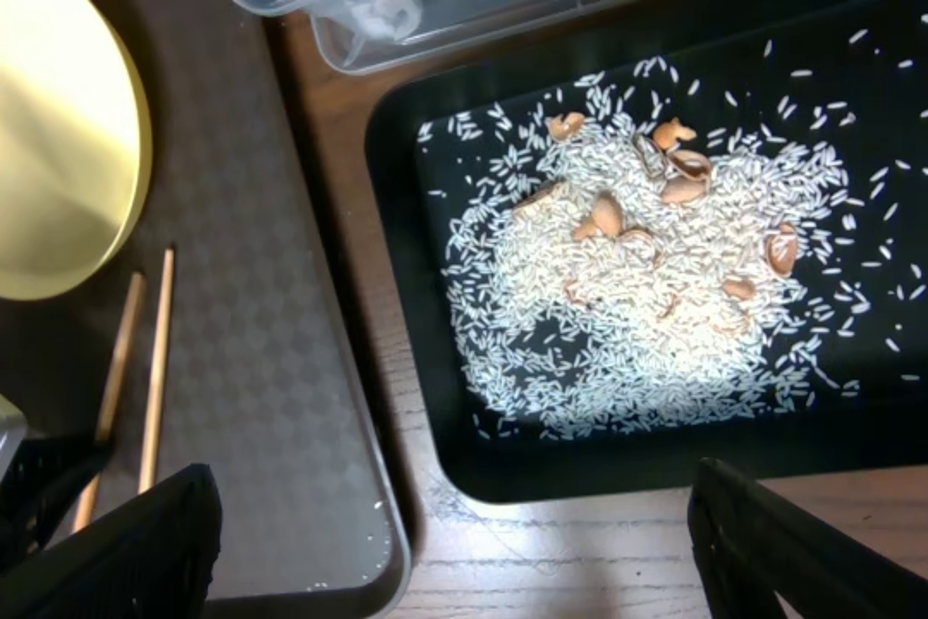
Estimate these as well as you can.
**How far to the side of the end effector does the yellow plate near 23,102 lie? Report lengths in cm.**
24.2 cm left

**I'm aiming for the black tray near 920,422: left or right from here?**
right

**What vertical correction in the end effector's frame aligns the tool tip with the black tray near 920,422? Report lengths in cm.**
6.8 cm down

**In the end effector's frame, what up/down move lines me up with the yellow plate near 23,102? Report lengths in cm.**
4.7 cm up

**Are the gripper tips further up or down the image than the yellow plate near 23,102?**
down

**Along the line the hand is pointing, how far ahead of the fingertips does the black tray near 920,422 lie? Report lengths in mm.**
about 119 mm

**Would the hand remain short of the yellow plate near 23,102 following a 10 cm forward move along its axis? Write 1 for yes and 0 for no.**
1

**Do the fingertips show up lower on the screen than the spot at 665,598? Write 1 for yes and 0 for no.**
0

